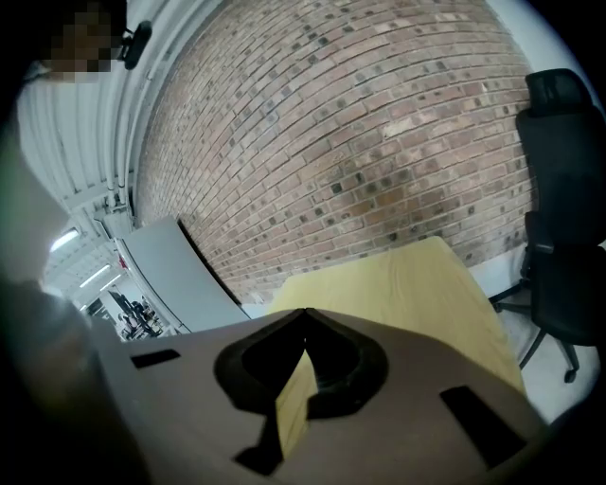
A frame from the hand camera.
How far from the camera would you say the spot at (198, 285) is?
108.1 centimeters
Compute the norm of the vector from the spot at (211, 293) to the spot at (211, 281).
10.9 centimeters
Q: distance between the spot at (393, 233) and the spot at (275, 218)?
58.3 centimeters
